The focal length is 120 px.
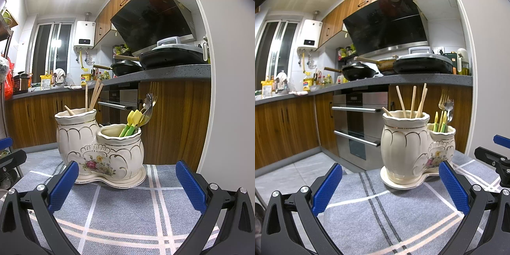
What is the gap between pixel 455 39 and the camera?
72.7cm

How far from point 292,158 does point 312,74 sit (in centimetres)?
124.6

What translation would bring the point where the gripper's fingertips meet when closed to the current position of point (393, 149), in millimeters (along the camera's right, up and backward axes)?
(9, 0, -67)

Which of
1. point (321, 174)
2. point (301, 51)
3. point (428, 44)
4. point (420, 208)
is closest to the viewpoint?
point (420, 208)

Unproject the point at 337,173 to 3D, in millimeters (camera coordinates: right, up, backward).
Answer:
(-42, -42, -101)

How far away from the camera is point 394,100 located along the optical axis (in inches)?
25.03

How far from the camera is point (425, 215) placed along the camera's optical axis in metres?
0.158

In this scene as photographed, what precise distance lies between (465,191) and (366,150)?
0.841m

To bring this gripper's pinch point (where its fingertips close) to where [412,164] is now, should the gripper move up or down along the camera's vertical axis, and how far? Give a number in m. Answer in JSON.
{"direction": "down", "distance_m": 0.025}

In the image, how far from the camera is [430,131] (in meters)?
0.228

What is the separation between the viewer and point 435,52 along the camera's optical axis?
877 millimetres

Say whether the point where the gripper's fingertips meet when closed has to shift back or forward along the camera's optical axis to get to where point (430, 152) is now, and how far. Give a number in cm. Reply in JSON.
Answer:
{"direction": "forward", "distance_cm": 8.2}

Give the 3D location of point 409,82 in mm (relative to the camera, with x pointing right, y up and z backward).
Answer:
(125, 214, -532)

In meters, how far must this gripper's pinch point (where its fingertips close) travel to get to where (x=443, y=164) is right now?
0.056

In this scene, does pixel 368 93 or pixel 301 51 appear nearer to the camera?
pixel 368 93

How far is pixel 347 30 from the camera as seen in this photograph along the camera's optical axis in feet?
3.533

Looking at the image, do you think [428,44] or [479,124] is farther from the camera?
[428,44]

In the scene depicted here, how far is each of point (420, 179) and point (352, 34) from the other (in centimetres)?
158.3

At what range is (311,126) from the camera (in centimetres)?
129.6

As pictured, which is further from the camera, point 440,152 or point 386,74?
point 386,74

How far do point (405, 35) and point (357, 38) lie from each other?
59.4 cm

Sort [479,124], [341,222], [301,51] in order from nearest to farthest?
[341,222] < [479,124] < [301,51]

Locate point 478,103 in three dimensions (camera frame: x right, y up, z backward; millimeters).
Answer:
(319, 83, -305)

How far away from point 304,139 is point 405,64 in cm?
134.5

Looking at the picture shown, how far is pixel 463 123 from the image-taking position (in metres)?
0.442

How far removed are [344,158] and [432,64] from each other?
41.40 inches

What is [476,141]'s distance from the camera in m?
0.332
